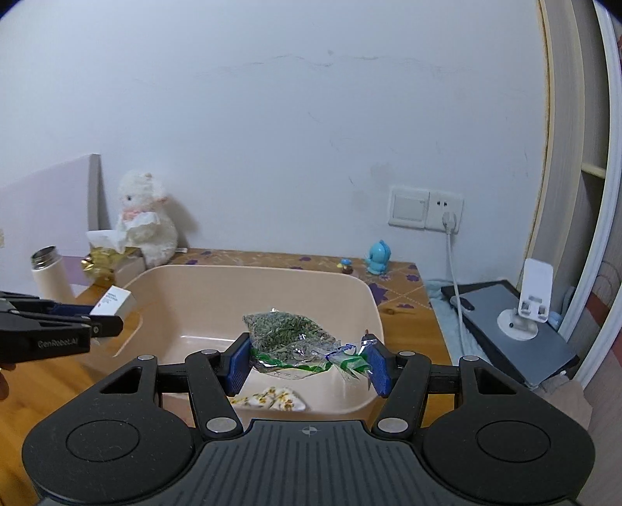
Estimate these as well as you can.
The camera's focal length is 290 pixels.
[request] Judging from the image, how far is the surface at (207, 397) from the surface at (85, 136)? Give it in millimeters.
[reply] Around 933 mm, point to point.
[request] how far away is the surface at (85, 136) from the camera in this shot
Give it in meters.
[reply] Around 0.591 m.
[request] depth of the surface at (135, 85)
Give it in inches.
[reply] It's roughly 20.6 in from the lens.
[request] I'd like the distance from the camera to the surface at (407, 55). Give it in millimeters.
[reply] It's 453 mm away.
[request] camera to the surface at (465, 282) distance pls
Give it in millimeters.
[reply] Depth: 678 mm.
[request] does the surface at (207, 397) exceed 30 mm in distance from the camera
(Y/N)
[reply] Y.
